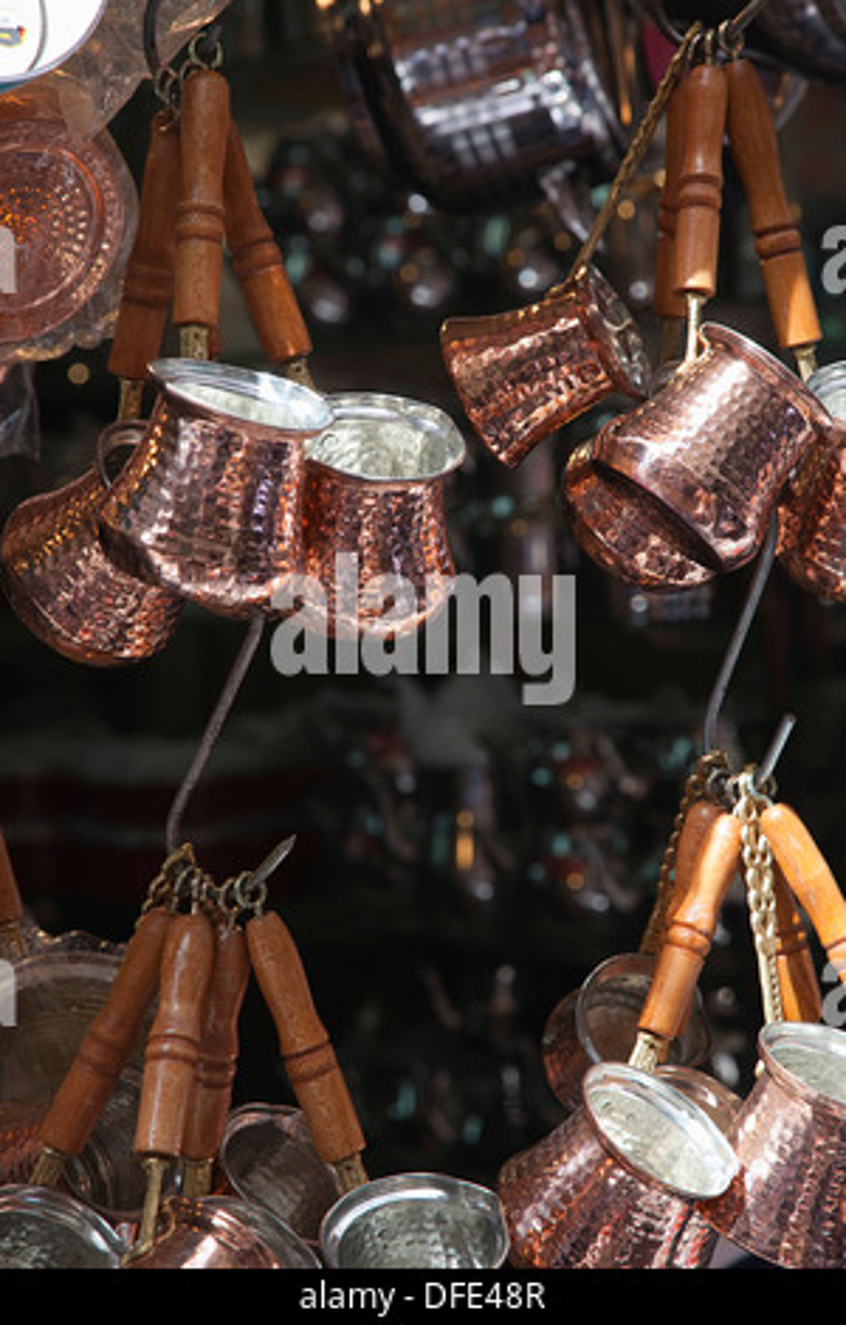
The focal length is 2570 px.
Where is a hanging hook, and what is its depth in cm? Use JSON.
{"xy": [212, 731], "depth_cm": 90.1}
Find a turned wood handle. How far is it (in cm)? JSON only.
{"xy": [771, 210], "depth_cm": 90.0}
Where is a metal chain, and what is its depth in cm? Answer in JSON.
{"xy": [759, 889], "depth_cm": 89.5}
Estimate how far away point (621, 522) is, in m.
0.860
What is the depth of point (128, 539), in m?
0.806
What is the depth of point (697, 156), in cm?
87.9
